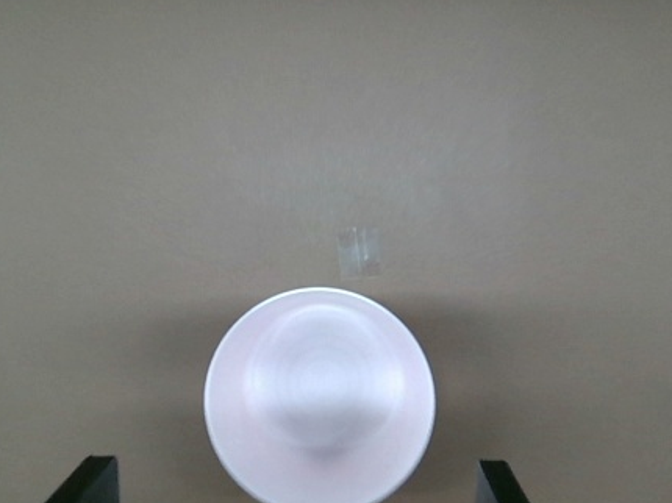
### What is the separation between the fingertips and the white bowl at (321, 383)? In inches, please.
6.5

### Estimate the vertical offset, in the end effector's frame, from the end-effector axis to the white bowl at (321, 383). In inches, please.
1.1 down

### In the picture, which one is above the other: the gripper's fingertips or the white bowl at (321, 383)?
the white bowl at (321, 383)

